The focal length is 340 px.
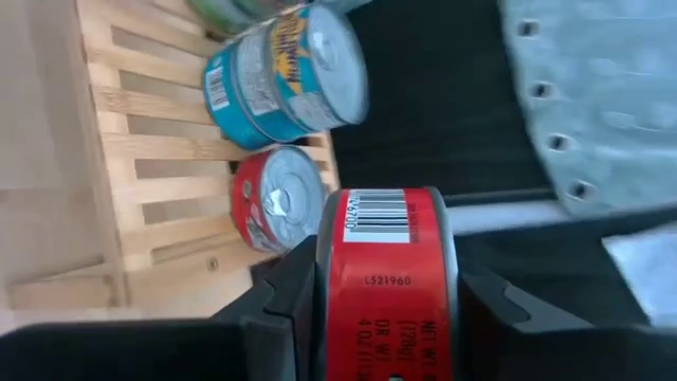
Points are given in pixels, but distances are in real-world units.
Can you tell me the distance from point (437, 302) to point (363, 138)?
1243 mm

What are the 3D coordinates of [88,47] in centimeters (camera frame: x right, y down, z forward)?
(-13.8, -7.9, 18.5)

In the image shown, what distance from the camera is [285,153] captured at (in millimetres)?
272

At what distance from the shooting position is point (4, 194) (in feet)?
0.893

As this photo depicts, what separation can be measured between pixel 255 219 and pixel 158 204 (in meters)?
0.064

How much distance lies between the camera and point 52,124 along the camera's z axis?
0.308m

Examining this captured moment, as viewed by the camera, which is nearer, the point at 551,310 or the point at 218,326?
the point at 218,326

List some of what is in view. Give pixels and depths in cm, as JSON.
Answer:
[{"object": "barcoded side label", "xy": [386, 264], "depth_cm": 8.1}]

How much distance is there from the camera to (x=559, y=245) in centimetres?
101.0

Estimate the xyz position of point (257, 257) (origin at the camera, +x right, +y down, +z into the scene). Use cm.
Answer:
(-6.7, 5.2, 27.4)

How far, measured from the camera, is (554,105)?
94.5cm

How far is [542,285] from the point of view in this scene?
1059 millimetres

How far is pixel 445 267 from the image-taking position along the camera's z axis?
80mm

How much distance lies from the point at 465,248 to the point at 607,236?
0.385 metres

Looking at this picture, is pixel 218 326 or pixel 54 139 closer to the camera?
pixel 218 326

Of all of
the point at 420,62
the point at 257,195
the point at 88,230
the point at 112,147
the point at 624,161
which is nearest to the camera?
the point at 112,147

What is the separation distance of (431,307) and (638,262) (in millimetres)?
1169

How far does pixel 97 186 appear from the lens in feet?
0.609
